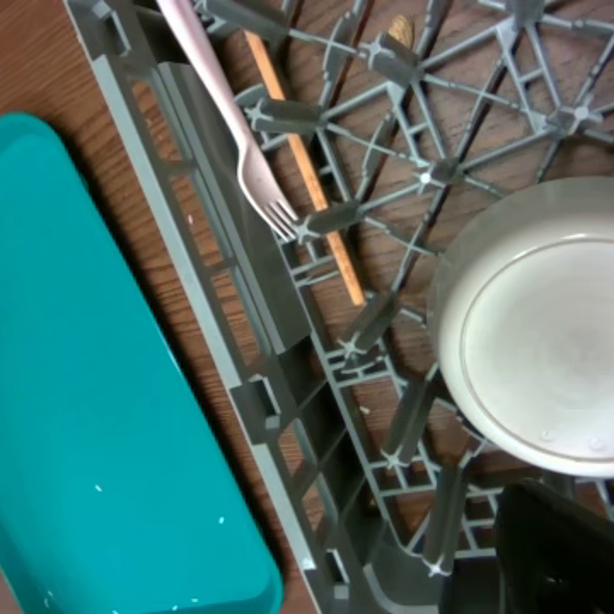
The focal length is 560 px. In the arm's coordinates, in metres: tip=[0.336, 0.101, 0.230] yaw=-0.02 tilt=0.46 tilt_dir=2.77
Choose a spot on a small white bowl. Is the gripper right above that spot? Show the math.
Small white bowl: at (596, 321)
Where the gripper would land: (423, 265)
Offset right in the image ≈ 0.069 m
Offset up in the image ≈ 0.003 m
Image right, in the arm's axes = (cos(yaw), sin(yaw)) = (cos(-0.02), sin(-0.02)) = (1.000, -0.020)
Image up, in the arm's axes = (-sin(yaw), cos(yaw)) = (0.020, 1.000)
Move = offset right × image right + offset up × image up = 0.069 × (1.000, -0.020) + 0.003 × (0.020, 1.000) = (0.069, 0.002) m
Goal = tip + move = (0.336, 0.101) + (0.069, 0.002) = (0.405, 0.103) m
Distance to move = √(0.069² + 0.002²) = 0.069 m
Lined up (within 0.02 m)? 0.069 ≥ 0.02, so no
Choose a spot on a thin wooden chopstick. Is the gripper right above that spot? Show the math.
Thin wooden chopstick: at (307, 171)
Where the gripper would land: (423, 265)
Offset right in the image ≈ -0.059 m
Offset up in the image ≈ 0.048 m
Image right, in the arm's axes = (cos(yaw), sin(yaw)) = (cos(-0.02), sin(-0.02)) = (1.000, -0.020)
Image up, in the arm's axes = (-sin(yaw), cos(yaw)) = (0.020, 1.000)
Move = offset right × image right + offset up × image up = -0.059 × (1.000, -0.020) + 0.048 × (0.020, 1.000) = (-0.058, 0.049) m
Goal = tip + move = (0.336, 0.101) + (-0.058, 0.049) = (0.278, 0.150) m
Distance to move = √((-0.058)² + 0.049²) = 0.076 m
Lined up (within 0.02 m)? 0.076 ≥ 0.02, so no
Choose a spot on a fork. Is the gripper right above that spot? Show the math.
Fork: at (260, 186)
Where the gripper would land: (423, 265)
Offset right in the image ≈ -0.087 m
Offset up in the image ≈ 0.039 m
Image right, in the arm's axes = (cos(yaw), sin(yaw)) = (cos(-0.02), sin(-0.02)) = (1.000, -0.020)
Image up, in the arm's axes = (-sin(yaw), cos(yaw)) = (0.020, 1.000)
Move = offset right × image right + offset up × image up = -0.087 × (1.000, -0.020) + 0.039 × (0.020, 1.000) = (-0.086, 0.041) m
Goal = tip + move = (0.336, 0.101) + (-0.086, 0.041) = (0.250, 0.142) m
Distance to move = √((-0.086)² + 0.041²) = 0.095 m
Lined up (within 0.02 m)? 0.095 ≥ 0.02, so no
